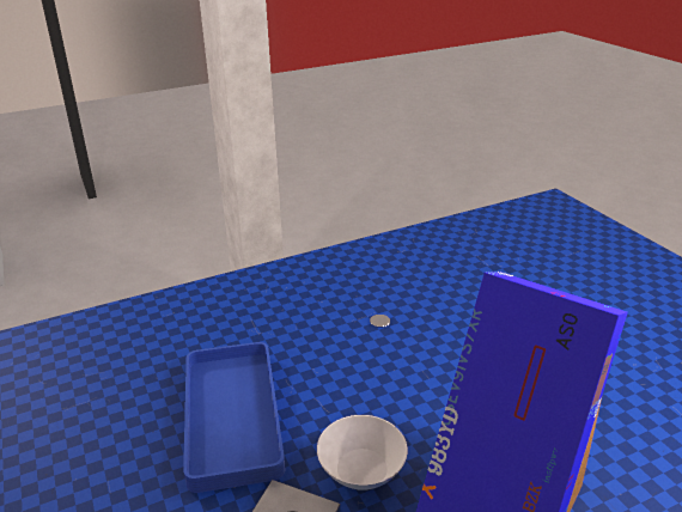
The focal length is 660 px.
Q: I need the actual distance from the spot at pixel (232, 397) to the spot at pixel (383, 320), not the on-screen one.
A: 21.0 cm
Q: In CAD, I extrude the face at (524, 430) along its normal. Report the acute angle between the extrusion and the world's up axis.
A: 62°
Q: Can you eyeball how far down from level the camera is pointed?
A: 31°
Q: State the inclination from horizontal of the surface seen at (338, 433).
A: 59°
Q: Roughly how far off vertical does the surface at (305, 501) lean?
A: 90°
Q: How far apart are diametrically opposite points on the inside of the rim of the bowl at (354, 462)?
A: 7.8 cm
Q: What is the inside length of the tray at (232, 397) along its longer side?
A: 17.2 cm
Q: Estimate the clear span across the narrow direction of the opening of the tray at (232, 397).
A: 8.4 cm
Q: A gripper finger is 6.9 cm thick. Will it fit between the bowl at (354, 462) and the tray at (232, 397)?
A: no
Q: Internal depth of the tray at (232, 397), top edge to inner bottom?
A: 1.6 cm
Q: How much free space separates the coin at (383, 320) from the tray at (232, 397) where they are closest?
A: 13.2 cm
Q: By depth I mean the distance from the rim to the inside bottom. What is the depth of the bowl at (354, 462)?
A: 2.6 cm
